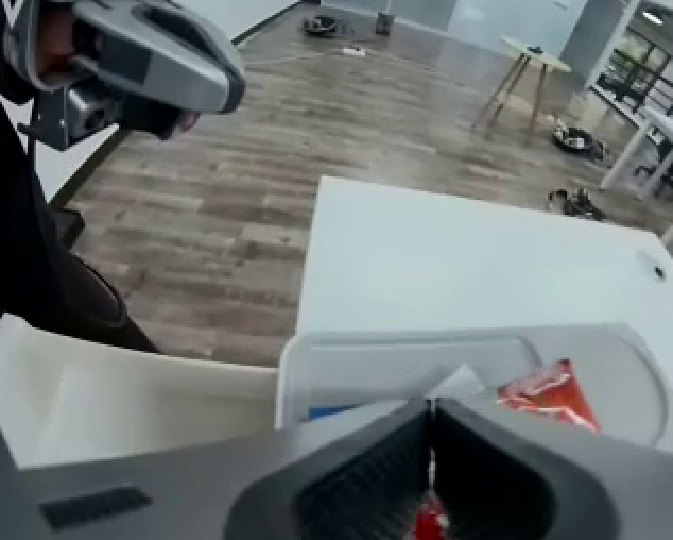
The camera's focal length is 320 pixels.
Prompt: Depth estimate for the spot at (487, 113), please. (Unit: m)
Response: 2.42 m

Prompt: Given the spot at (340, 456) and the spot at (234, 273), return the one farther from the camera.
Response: the spot at (234, 273)

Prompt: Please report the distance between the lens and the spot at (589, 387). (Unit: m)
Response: 0.15 m

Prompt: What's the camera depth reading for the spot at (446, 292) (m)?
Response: 0.30 m

